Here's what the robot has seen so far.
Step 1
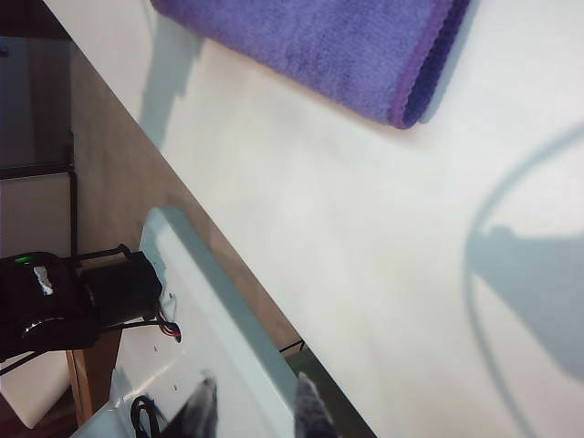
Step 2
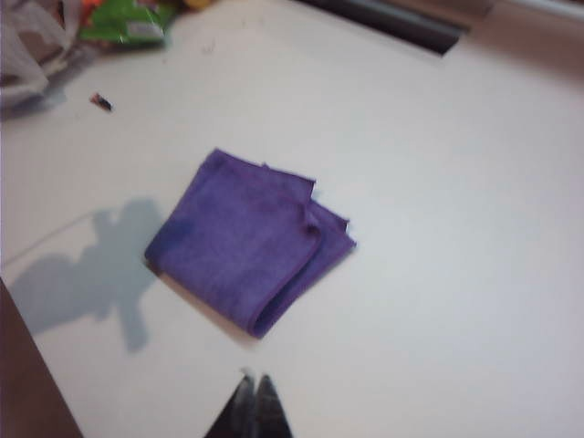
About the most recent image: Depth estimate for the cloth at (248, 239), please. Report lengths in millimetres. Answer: 420
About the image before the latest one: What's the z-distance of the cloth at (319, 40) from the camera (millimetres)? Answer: 174
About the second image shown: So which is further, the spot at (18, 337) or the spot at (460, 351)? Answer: spot at (18, 337)
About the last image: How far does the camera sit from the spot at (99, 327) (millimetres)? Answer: 411
